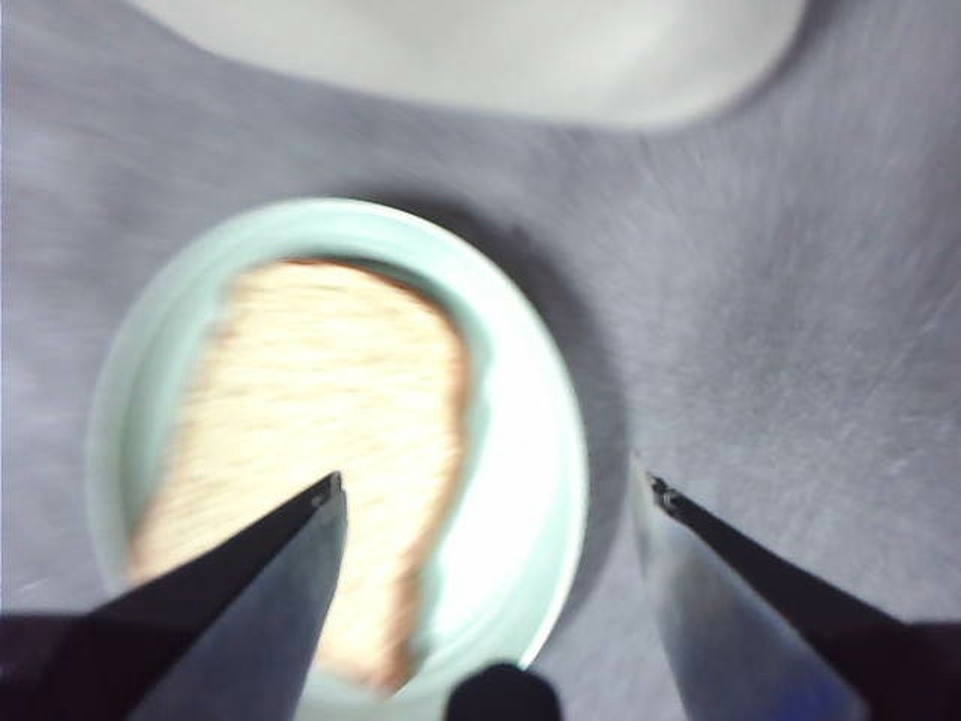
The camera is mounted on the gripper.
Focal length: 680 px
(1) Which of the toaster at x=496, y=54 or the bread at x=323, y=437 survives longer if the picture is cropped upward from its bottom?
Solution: The toaster.
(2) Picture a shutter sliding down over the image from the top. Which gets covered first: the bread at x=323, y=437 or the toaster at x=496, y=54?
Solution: The toaster.
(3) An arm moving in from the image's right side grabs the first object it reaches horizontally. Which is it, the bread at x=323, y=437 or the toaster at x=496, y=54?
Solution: The toaster.
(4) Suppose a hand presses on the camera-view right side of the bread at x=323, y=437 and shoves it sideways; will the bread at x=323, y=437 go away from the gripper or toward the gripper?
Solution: Away from the gripper.
